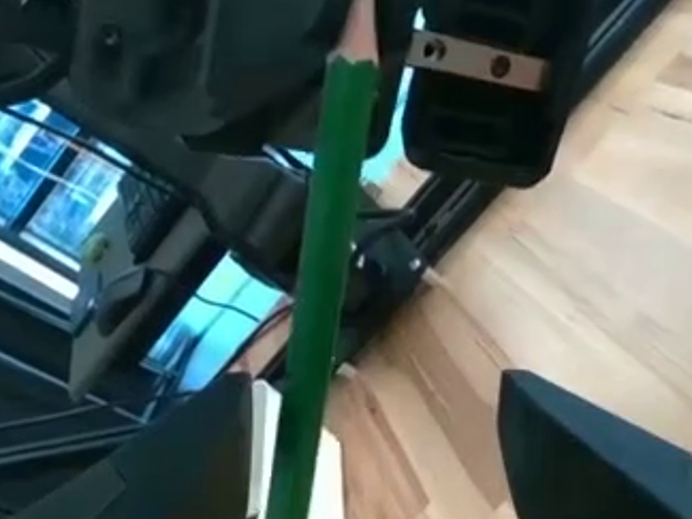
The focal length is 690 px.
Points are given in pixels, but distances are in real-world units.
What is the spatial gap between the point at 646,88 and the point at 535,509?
482 mm

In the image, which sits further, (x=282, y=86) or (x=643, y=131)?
(x=643, y=131)

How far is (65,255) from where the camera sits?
343.1 cm

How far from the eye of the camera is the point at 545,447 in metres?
0.088

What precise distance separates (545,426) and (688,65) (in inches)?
18.72

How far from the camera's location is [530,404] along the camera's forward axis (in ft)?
0.303

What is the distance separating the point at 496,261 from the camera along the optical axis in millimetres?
524

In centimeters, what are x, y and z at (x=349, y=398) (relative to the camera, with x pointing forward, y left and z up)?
(56.7, -0.2, -11.4)

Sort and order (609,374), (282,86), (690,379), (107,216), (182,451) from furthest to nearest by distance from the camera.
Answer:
(107,216), (609,374), (690,379), (282,86), (182,451)

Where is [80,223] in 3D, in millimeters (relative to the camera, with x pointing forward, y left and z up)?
(3380, 1318, 179)

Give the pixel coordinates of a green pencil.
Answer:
[317, 323]

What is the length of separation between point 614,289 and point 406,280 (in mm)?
176

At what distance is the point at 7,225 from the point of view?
3.328 m

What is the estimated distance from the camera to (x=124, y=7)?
15.1 cm

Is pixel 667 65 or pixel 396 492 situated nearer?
pixel 396 492

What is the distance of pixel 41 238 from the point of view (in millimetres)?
3365

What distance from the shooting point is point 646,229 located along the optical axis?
0.435 meters

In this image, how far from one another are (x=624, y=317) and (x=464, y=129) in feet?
0.865
